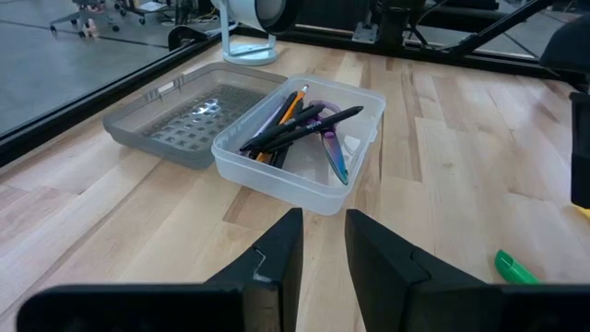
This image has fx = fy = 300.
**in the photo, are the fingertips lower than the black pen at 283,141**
yes

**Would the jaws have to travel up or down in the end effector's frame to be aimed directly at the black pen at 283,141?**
down

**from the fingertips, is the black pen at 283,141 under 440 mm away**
yes

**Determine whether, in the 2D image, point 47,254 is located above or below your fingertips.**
below

